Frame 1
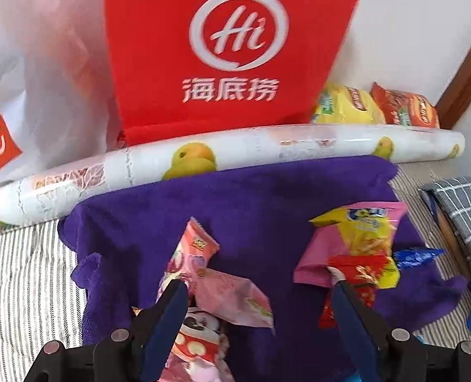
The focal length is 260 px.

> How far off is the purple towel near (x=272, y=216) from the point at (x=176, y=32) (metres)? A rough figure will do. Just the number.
0.20
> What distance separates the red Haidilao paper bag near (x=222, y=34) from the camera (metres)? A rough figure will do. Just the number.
0.19
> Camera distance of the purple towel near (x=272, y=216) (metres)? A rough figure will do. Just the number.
0.26
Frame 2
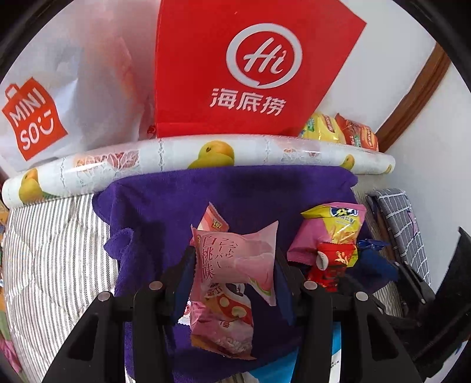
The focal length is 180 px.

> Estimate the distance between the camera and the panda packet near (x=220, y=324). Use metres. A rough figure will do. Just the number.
0.10
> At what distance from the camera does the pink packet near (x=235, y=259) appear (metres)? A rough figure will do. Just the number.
0.11
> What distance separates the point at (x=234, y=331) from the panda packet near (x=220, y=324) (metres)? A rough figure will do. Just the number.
0.01
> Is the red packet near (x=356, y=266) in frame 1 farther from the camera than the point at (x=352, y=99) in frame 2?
No
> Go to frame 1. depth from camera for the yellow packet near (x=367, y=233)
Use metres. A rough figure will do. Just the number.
0.19
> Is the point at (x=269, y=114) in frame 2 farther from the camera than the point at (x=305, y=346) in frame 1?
Yes
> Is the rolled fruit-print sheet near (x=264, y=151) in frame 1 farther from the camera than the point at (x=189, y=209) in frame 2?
Yes
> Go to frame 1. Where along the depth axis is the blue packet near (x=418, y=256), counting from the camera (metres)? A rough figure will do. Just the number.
0.19
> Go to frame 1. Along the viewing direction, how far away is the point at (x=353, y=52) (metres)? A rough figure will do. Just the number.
0.36
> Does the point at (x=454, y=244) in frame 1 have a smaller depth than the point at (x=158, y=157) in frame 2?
No
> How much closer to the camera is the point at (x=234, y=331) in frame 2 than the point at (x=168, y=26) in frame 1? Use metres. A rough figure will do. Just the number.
0.07
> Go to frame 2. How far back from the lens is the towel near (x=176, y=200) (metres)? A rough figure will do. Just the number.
0.19
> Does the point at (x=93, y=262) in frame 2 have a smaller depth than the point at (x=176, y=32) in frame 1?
Yes
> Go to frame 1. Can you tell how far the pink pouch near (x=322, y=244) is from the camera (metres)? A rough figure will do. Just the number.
0.21
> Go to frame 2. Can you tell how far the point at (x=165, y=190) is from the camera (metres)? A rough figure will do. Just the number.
0.19
